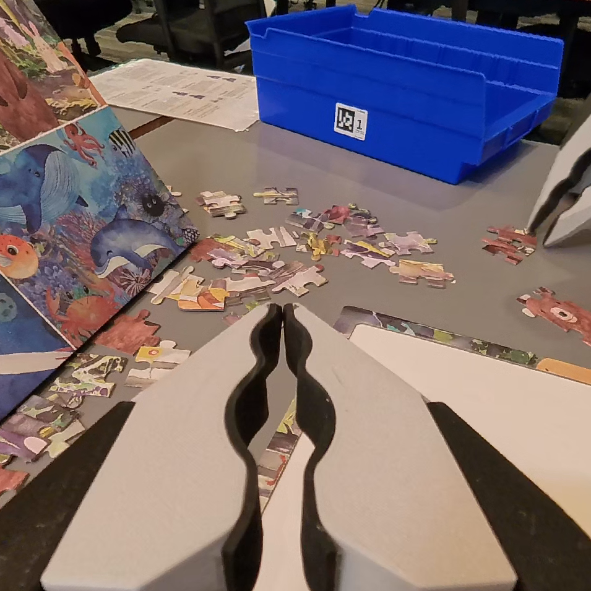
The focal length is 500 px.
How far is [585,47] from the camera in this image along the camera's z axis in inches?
70.95

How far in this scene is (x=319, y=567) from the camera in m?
0.072

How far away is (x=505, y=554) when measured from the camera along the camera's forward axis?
0.212ft

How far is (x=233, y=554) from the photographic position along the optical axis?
6.5 cm

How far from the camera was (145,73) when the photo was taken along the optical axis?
0.790 metres

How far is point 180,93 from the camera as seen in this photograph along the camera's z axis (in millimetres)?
719

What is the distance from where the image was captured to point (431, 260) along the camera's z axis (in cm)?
40.6

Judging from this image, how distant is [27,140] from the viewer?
317 mm
